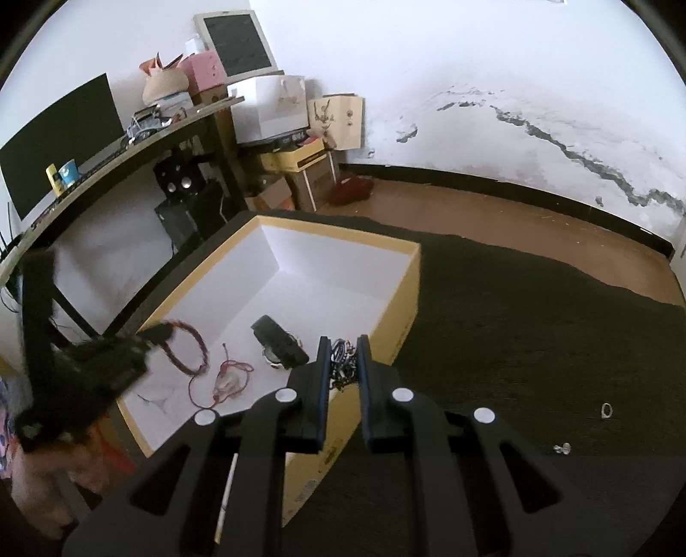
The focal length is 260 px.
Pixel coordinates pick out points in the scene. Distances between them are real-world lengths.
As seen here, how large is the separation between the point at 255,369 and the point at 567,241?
1.432m

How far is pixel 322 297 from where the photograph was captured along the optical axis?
368 mm

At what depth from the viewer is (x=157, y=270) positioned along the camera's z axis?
117.1 cm

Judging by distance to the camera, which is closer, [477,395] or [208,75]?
[477,395]

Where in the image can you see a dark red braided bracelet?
(189, 347)

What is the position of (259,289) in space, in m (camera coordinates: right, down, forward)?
(-0.135, 0.013, 0.402)

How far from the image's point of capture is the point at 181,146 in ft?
3.284

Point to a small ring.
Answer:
(606, 409)

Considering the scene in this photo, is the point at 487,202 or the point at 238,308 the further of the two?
the point at 487,202

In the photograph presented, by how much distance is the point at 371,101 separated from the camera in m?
1.279

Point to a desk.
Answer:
[129, 150]

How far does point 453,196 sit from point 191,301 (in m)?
1.439

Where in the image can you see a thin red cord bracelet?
(230, 377)

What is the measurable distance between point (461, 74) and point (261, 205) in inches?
48.65

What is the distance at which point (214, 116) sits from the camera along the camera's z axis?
2.363ft

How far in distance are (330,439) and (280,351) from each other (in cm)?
11.2

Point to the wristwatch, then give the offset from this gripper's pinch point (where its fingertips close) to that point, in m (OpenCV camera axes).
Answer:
[281, 343], offset (-0.066, 0.027, 0.129)

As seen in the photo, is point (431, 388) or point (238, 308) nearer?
point (431, 388)

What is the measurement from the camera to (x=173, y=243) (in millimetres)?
1203

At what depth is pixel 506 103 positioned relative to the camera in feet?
3.005

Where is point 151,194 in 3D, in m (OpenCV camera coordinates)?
(-0.968, -0.436, 0.996)

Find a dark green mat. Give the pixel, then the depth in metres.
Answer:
[515, 343], 0.266 metres

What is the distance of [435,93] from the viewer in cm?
107.5
